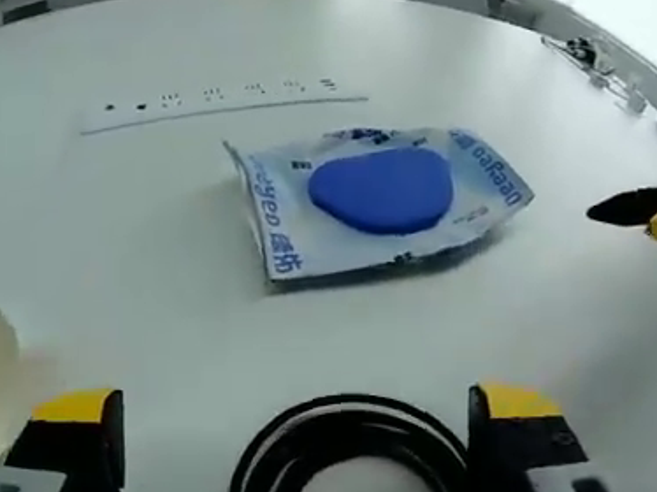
1. At what distance from the camera does pixel (359, 28) appear? Tell me briefly.
Roughly 555 millimetres.
2. At what distance from the camera does pixel (519, 178) appear? Tell me briefly.
Roughly 264 millimetres.
3. At what distance from the camera does the blue-and-white packet seen at (288, 231) appear? Tell me briefly.
Roughly 216 millimetres.
4. At what distance from the camera does the white power strip seen at (222, 104) appear? Tell me briefly.
Roughly 318 millimetres.
5. At what distance from the camera does pixel (227, 20) appear? Tell me briefly.
Roughly 502 millimetres.
6. At what distance from the camera does pixel (606, 120) appear? Tell me briefly.
Roughly 580 millimetres.
